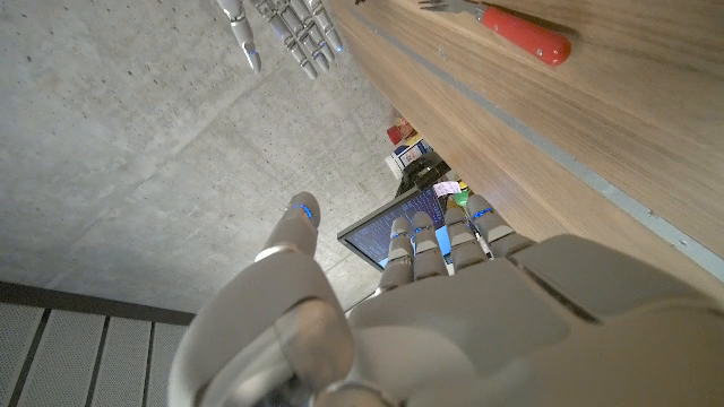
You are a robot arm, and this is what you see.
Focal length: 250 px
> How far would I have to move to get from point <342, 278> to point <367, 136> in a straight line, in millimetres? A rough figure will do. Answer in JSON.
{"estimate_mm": 1160}
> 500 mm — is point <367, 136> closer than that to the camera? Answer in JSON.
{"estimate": false}
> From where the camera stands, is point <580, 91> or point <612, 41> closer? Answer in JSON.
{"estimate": "point <612, 41>"}
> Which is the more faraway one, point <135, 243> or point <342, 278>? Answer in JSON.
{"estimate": "point <342, 278>"}
